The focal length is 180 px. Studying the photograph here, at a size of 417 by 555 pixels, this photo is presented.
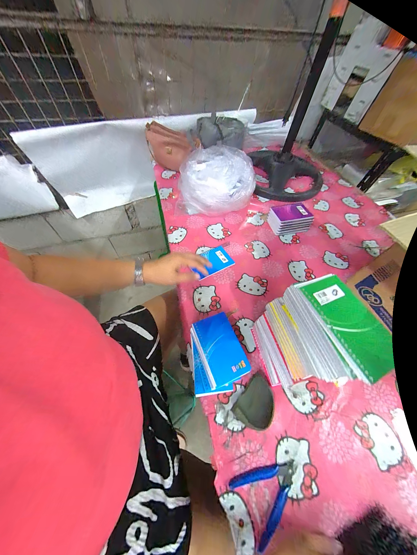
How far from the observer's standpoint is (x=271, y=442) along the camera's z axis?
0.342 meters

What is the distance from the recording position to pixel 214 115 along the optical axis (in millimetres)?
803

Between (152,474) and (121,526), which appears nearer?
(121,526)

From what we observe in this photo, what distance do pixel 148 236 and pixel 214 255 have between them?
79.7cm

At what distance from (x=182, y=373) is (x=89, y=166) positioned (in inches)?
44.58

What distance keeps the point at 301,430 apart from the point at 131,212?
1.188 metres

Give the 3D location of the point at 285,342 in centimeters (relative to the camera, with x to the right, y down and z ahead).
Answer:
(14.0, 11.8, 32.6)

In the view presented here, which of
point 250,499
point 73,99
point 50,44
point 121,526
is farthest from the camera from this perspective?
point 73,99

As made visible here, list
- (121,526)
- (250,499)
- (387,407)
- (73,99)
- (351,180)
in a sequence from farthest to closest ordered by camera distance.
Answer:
(351,180) → (73,99) → (387,407) → (250,499) → (121,526)

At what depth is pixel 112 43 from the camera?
58.0 centimetres

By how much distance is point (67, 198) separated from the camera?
885 mm

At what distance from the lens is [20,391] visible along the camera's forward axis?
15.0cm

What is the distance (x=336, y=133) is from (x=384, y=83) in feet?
0.884

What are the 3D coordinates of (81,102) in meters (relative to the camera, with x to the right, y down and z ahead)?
(-0.491, -0.677, 0.693)

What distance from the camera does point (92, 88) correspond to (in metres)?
0.722

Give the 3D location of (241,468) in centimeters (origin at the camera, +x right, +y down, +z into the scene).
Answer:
(5.9, 34.1, 31.9)

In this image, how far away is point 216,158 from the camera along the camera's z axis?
69.5cm

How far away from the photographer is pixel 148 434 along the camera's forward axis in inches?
13.95

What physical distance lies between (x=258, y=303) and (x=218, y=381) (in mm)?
232

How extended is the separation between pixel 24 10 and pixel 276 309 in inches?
41.48

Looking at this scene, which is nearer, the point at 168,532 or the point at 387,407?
the point at 168,532

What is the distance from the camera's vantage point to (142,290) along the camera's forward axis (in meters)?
1.229

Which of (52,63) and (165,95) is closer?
(52,63)
